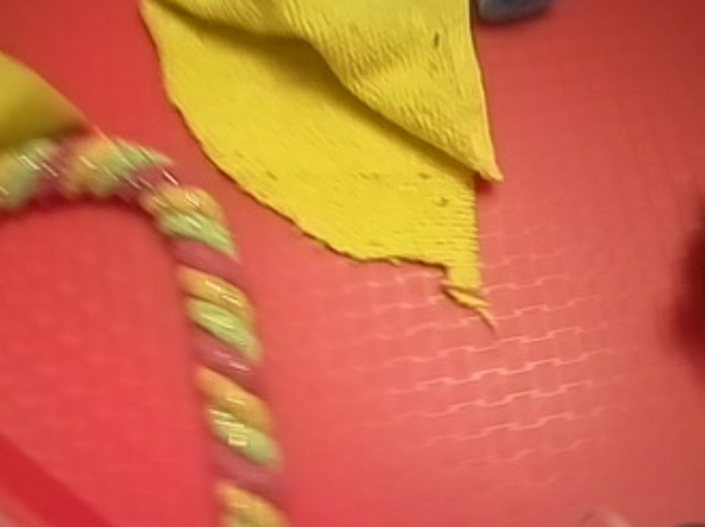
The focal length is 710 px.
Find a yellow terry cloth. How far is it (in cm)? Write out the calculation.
Position in the image: (322, 73)
Edge pixels: (172, 99), (472, 49)
Span in pixels = sqrt((472 - 172)^2 + (99 - 49)^2) = 304 px
Physical span ≈ 9.6 cm
Depth = focal length * physical span / span in pixels = 710 * 9.6 / 304 = 22.4 cm
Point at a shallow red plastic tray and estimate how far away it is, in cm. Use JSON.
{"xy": [18, 352], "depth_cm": 22.2}
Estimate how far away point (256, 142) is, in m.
0.22
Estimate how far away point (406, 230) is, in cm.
21.6
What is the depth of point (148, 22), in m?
0.23
